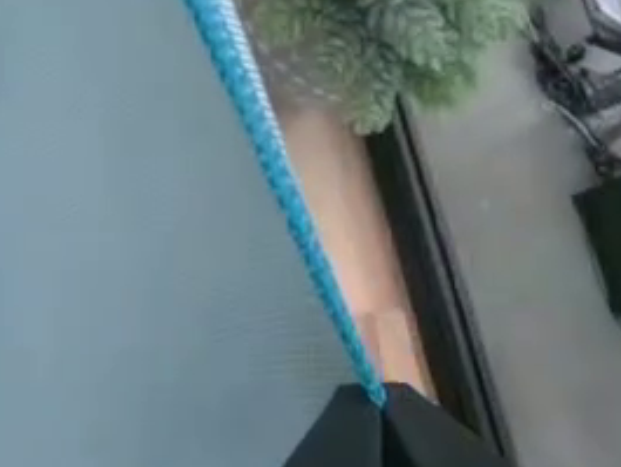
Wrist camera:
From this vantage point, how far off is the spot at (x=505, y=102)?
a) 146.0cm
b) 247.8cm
b) 247.8cm
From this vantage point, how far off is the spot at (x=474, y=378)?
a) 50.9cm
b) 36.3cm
b) 36.3cm
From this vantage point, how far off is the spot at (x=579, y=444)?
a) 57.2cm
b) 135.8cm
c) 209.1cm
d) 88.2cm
c) 209.1cm
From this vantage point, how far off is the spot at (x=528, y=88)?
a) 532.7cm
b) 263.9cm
b) 263.9cm
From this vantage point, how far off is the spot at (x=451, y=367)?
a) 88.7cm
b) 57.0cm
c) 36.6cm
c) 36.6cm
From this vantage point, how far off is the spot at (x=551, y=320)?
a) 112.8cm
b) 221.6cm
b) 221.6cm
